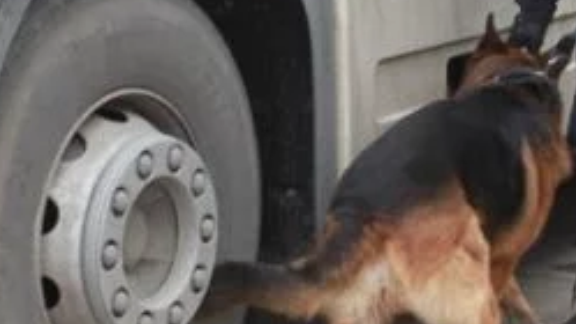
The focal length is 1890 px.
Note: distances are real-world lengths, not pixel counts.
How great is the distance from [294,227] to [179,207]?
55 cm

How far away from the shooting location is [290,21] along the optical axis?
453 centimetres

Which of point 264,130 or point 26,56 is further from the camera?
point 264,130

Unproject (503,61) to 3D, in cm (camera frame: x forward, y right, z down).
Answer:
(483, 55, -26)

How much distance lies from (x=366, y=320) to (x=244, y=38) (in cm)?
77

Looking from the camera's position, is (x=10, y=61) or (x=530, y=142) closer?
(x=10, y=61)

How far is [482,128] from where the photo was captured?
4541 mm

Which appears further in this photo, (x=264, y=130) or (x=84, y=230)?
(x=264, y=130)

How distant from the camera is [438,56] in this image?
5.07 m

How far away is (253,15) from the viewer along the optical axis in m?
4.56

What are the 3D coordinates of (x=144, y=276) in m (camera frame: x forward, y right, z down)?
(4.20, -0.32, 0.26)

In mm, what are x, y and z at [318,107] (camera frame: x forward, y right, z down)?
(4586, 73, -132)

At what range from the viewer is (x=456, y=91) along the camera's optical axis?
16.1 feet

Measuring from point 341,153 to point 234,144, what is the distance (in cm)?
36

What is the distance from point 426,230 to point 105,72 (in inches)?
32.9

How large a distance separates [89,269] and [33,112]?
35 centimetres

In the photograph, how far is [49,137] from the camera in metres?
3.89

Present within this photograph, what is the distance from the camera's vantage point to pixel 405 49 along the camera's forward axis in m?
4.87

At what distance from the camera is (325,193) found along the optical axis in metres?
4.67

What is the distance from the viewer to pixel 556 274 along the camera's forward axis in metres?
6.16

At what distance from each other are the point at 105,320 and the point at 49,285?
144 millimetres
